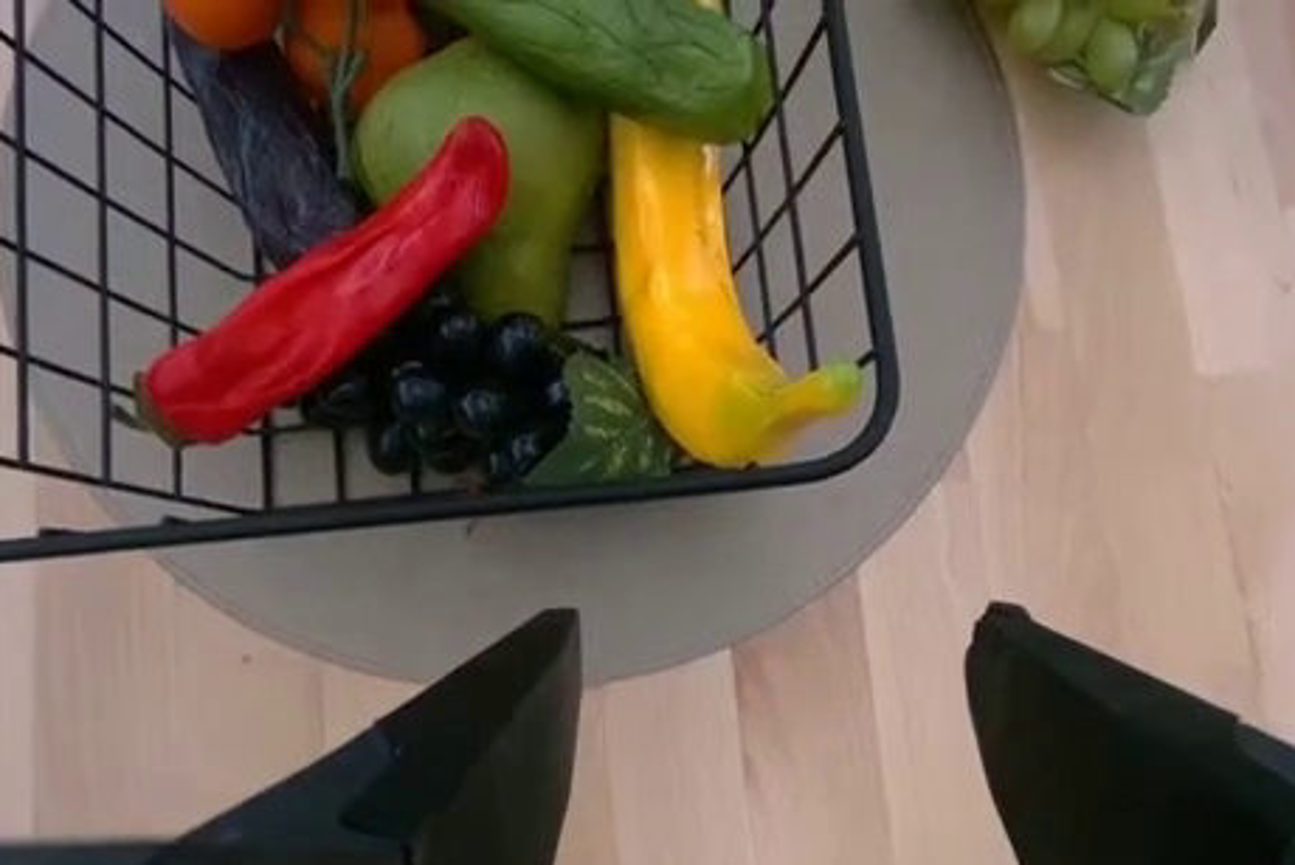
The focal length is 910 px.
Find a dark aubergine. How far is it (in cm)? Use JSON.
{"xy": [254, 156], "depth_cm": 28.1}
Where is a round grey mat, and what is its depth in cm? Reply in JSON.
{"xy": [936, 311], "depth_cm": 34.6}
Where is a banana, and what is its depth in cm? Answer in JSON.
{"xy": [691, 311], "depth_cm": 24.6}
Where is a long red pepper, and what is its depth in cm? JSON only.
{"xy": [327, 283], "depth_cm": 25.4}
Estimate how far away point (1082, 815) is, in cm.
8.1
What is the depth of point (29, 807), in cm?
29.4
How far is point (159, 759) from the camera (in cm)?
30.0
